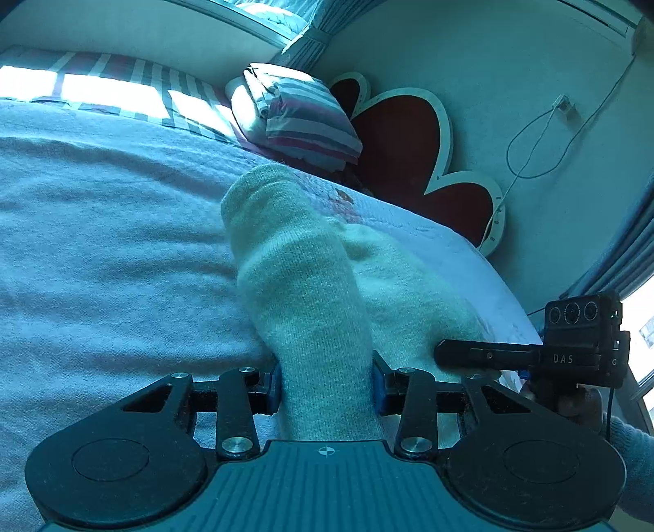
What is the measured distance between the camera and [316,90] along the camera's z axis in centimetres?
121.8

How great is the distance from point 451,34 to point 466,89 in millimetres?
430

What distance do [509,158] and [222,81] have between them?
1.52 meters

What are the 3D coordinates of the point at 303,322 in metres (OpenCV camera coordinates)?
(-0.010, 0.016, 0.126)

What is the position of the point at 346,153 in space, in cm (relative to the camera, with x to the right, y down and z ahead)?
(8.2, -57.8, 128.0)

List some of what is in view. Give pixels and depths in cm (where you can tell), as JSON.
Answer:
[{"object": "small cream knit garment", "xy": [302, 286], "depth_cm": 13.0}, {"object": "pale bedspread", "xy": [102, 245], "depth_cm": 13.2}, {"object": "striped pillow", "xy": [298, 119], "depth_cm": 108.0}, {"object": "red heart-shaped headboard", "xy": [413, 155], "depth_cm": 131.5}, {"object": "cable", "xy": [537, 141]}]

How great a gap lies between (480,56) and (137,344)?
1.75 m

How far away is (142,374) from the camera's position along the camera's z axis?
0.11 m

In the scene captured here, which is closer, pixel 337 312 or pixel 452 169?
pixel 337 312

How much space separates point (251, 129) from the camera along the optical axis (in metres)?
1.09

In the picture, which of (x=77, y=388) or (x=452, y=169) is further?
(x=452, y=169)

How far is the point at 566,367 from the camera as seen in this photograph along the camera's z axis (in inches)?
6.97

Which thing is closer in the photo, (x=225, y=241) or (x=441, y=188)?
(x=225, y=241)

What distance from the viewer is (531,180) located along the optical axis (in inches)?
39.68

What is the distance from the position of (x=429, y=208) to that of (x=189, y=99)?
3.770 ft

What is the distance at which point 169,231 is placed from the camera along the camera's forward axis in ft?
0.57

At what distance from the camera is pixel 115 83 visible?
77.2cm

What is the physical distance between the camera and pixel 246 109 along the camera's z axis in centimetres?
113.5
